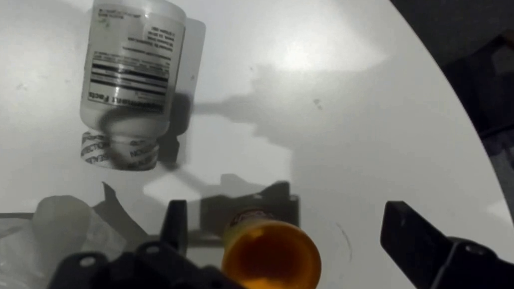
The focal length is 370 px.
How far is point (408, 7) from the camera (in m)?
1.008
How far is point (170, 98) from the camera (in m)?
0.193
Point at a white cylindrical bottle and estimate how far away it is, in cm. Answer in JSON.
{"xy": [136, 30], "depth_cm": 16.9}
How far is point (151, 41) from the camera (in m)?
0.172
